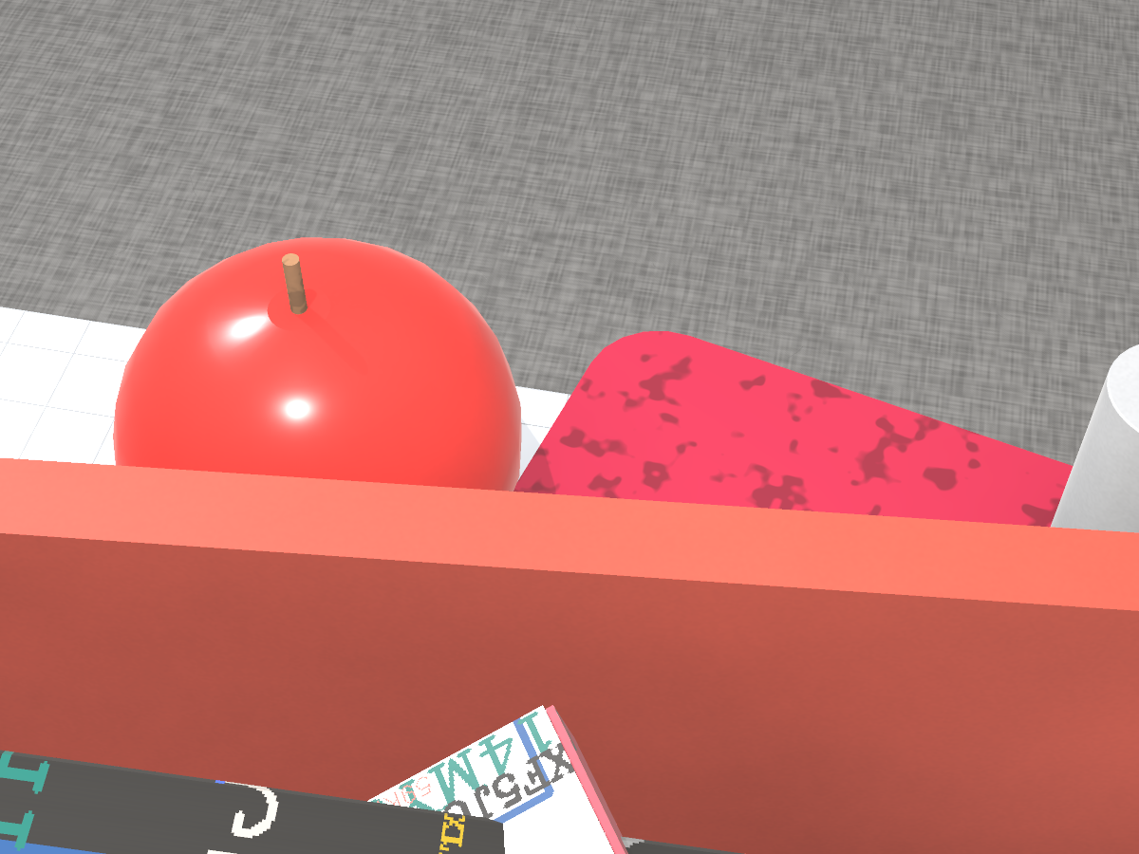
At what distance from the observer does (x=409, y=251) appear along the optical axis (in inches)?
62.51

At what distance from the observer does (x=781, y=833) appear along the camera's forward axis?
0.828 ft

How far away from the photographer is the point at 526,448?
31.3cm

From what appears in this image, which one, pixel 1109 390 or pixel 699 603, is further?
pixel 1109 390

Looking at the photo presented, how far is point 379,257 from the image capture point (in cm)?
26.5

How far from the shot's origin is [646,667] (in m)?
0.219

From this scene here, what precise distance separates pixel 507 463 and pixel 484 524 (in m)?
0.057

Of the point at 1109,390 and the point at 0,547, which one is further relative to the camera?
the point at 1109,390

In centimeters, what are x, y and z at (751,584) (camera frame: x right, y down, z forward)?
(2.2, 1.9, 20.3)

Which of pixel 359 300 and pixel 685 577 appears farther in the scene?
pixel 359 300

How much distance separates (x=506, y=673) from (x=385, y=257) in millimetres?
75

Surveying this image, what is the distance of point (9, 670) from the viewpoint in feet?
0.766

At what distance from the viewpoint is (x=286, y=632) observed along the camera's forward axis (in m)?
0.220

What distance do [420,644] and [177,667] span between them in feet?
0.116

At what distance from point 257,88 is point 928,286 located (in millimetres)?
709

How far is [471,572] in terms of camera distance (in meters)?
0.206

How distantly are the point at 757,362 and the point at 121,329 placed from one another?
0.407ft

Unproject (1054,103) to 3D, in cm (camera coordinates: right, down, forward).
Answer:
(49.4, -32.9, 172.6)

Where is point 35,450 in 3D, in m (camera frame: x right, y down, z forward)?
(-0.098, 0.004, 0.312)

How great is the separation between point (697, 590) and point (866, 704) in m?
0.033

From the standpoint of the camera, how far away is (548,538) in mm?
207
